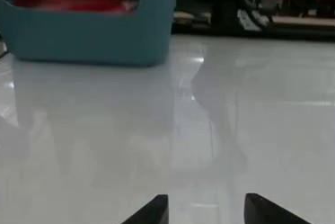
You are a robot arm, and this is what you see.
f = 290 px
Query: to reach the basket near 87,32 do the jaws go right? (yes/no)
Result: No.
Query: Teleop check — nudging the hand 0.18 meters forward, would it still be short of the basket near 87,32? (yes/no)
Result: Yes.
